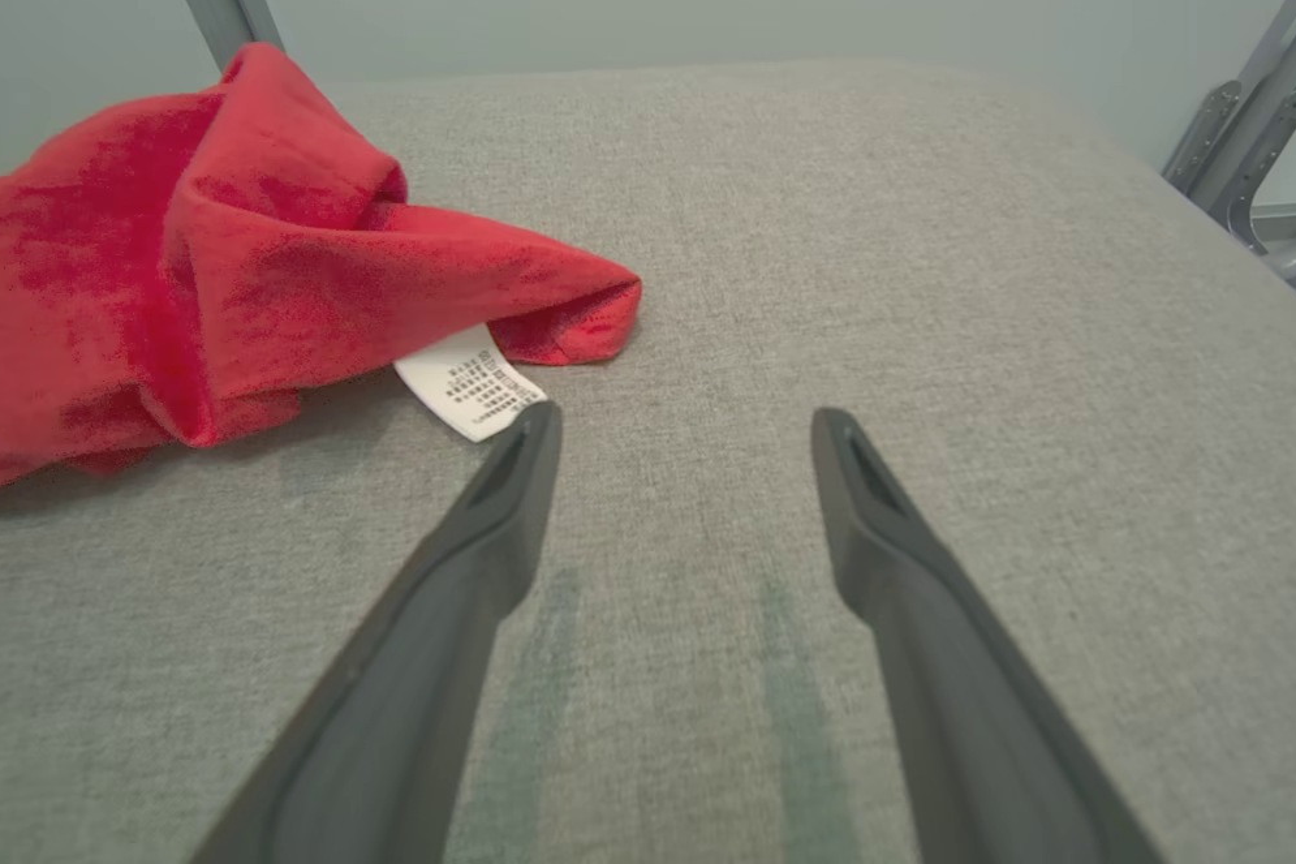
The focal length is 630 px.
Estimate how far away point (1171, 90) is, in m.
0.690
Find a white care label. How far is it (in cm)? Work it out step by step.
Location: (470, 381)
Endpoints: (434, 413), (501, 353)
Size in pixels = sqrt((501 - 434)**2 + (413 - 353)**2) = 90 px
Actual size ~ 2.4 cm
Depth = focal length * actual size / size in pixels = 630 * 2.4 / 90 = 16.8 cm
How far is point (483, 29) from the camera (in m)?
0.568
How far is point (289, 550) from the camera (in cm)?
14.0
